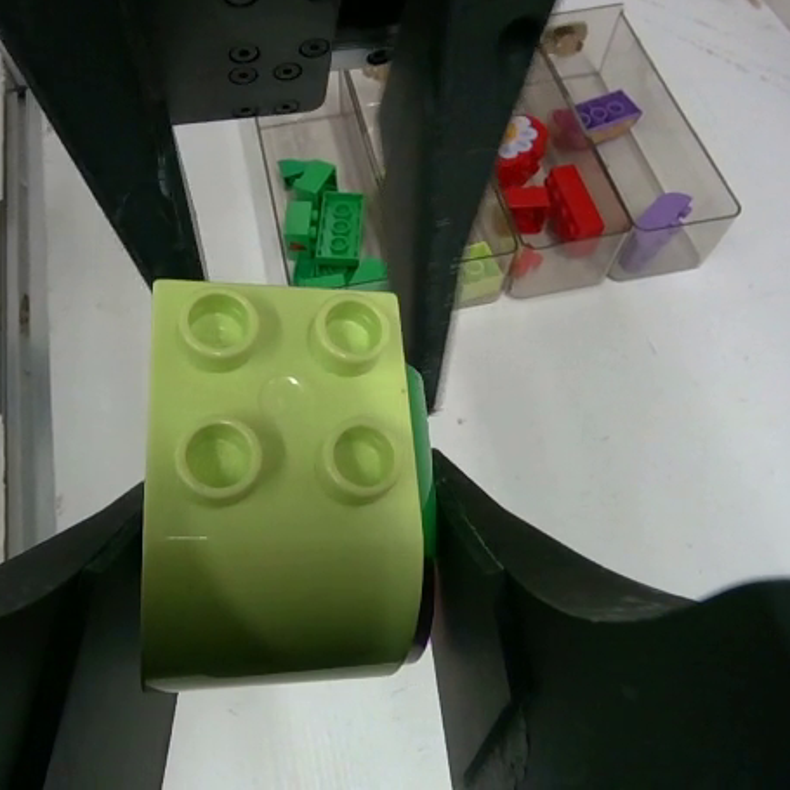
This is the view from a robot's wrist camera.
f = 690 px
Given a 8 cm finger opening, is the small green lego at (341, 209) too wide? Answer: nope
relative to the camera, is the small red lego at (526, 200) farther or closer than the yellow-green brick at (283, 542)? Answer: farther
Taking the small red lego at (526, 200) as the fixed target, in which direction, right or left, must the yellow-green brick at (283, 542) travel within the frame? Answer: right
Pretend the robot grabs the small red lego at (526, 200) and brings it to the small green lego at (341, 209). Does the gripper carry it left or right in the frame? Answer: left
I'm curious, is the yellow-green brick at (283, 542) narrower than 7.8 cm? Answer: yep
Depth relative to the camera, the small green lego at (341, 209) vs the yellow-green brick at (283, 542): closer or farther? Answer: farther
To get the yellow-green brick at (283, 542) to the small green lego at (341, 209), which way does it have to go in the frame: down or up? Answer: up
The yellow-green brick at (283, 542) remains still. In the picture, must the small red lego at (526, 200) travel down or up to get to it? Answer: down
